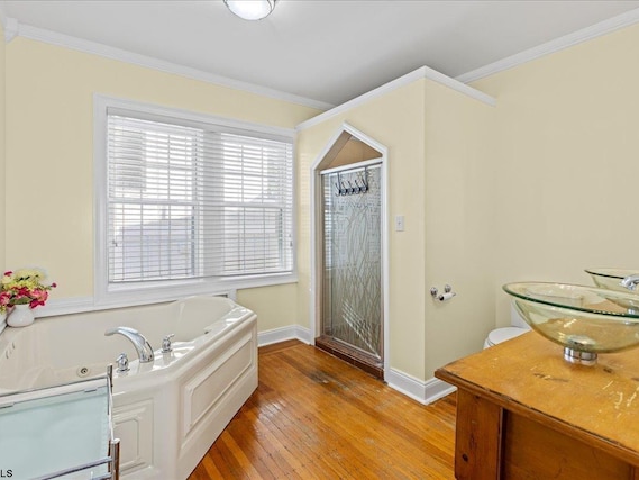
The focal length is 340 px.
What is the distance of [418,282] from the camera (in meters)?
2.43

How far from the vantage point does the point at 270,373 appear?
2845 mm

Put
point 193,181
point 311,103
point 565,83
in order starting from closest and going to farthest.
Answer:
point 565,83, point 193,181, point 311,103

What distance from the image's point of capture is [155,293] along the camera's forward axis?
289 cm

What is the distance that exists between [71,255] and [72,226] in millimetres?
220

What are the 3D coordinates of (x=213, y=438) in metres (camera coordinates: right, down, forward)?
(-0.61, 1.15, 1.97)

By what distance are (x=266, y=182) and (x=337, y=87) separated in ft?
3.83

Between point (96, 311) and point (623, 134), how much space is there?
3.94 metres

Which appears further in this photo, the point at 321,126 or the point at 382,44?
the point at 321,126

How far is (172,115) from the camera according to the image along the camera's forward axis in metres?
2.93

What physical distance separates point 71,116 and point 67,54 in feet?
1.47

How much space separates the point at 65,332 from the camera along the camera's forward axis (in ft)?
7.98

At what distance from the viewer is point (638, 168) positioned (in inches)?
85.8

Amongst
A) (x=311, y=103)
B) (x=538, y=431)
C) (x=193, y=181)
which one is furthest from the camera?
(x=311, y=103)

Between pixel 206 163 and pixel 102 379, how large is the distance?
7.35 feet

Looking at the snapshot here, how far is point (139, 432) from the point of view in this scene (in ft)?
5.15

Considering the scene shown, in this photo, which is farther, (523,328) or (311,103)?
(311,103)

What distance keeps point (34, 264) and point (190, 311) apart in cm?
113

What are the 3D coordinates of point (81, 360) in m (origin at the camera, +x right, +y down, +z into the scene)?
(-1.69, 0.85, 2.43)

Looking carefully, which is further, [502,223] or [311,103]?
[311,103]

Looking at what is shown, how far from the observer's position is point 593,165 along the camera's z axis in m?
2.37

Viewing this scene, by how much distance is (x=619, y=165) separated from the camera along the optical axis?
2.25m

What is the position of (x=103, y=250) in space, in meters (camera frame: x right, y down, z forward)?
(-1.69, 0.08, 2.68)
